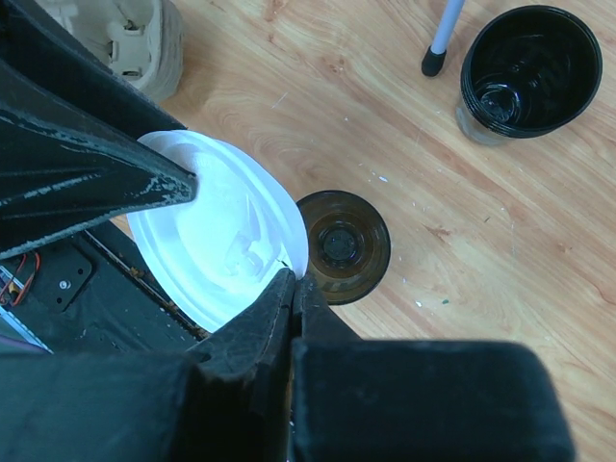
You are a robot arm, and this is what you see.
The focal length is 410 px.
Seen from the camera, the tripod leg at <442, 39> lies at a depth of 359 mm.
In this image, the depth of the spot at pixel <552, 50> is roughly 308 mm.
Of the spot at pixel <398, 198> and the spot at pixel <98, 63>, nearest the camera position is the spot at pixel <98, 63>.
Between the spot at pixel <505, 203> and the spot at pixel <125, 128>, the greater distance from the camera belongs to the spot at pixel <505, 203>.
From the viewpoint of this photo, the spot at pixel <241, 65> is 428 mm away.
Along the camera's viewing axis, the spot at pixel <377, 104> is 407 mm out.
